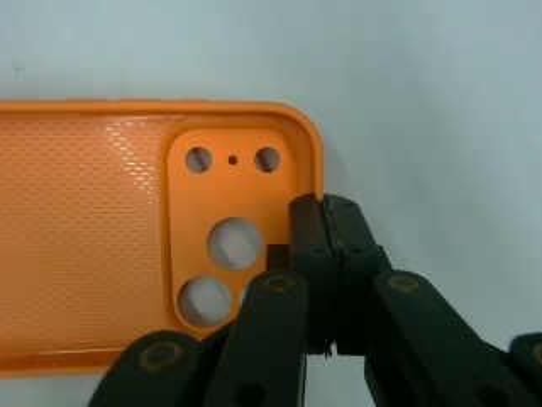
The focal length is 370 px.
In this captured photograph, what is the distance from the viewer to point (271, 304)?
6.2 centimetres

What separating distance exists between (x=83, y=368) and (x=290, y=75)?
0.104m

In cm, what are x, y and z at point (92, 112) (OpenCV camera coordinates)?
(-4.4, -2.2, 9.2)

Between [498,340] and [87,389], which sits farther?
[498,340]

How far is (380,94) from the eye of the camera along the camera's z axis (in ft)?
0.404

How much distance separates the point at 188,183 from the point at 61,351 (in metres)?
0.065

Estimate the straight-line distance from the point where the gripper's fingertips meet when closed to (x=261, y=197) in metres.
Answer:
0.022

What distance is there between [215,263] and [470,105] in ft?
0.338

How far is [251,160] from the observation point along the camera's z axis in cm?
9.9

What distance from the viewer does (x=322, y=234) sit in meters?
0.078

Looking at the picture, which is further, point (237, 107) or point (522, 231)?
point (522, 231)

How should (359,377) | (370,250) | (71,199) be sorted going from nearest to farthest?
1. (370,250)
2. (71,199)
3. (359,377)

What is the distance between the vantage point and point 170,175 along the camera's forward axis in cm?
9.8

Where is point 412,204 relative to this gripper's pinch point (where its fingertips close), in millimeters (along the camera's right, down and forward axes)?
(36, -8, 15)

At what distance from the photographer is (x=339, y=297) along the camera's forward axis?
73mm

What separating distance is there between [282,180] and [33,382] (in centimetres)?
10.1

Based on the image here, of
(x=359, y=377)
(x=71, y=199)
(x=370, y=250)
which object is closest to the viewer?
(x=370, y=250)

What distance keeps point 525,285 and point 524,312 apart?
1.1cm

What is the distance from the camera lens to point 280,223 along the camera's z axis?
0.334 ft

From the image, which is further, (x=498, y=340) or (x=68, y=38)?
(x=498, y=340)

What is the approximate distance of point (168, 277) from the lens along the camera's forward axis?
10.2cm

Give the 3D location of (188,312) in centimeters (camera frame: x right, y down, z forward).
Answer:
(-2.3, 3.1, 10.7)

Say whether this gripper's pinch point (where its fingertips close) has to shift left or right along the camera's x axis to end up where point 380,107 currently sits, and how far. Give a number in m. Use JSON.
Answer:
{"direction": "right", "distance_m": 0.023}

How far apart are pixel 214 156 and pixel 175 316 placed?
0.046m

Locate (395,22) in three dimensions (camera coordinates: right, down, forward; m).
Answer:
(0.042, -0.061, 0.122)

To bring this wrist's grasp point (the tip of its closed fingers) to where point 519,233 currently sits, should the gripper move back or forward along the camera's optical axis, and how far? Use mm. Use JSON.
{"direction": "forward", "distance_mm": 21}

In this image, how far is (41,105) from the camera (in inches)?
3.43
